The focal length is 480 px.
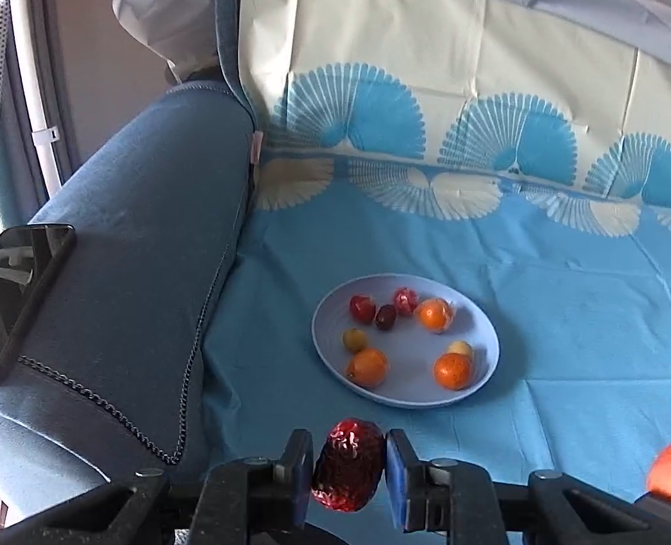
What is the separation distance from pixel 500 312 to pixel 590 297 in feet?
0.514

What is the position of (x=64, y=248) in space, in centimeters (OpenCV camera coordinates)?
(-21.4, -2.4, 33.6)

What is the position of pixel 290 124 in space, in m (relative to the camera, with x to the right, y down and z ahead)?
(-0.077, -0.251, 0.784)

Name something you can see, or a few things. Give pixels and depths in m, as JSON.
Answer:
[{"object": "blue sheet", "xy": [654, 346], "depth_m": 0.527}, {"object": "plate", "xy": [477, 375], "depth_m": 0.467}, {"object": "wrinkly dark red fruit", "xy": [348, 466], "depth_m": 0.128}]

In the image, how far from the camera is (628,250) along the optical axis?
71.1cm

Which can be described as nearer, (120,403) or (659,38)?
(120,403)

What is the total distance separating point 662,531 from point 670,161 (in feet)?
3.345

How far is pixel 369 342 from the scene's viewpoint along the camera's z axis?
0.511 m

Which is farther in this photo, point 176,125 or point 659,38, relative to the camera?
point 659,38

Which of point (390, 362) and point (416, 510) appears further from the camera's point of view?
point (390, 362)

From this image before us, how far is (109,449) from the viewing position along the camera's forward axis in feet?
0.855

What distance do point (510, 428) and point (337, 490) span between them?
354 mm

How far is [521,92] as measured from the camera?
76.6 centimetres

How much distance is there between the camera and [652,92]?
74.8 centimetres

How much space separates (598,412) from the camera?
1.447 ft

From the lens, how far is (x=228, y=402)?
414 mm

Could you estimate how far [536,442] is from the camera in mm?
410

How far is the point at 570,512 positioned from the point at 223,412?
36.7 cm
